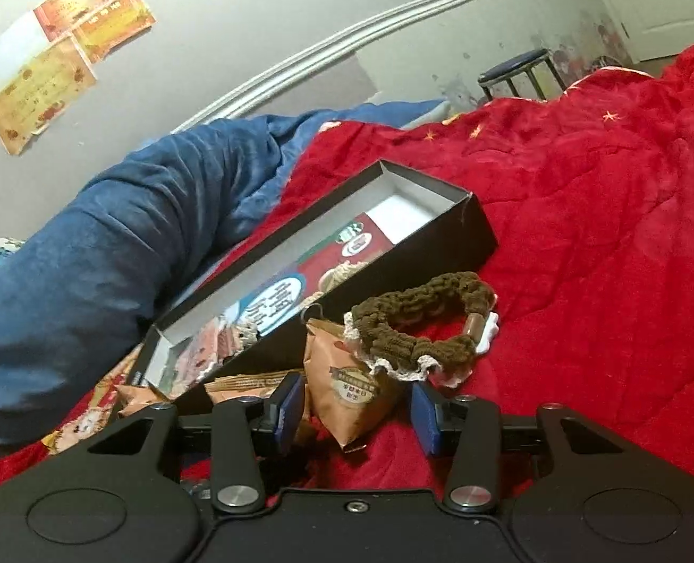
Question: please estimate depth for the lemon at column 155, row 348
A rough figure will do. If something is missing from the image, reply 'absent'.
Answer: absent

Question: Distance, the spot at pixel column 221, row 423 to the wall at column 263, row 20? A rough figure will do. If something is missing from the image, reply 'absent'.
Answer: From the spot at pixel column 221, row 423 to the wall at column 263, row 20 it is 1440 millimetres.

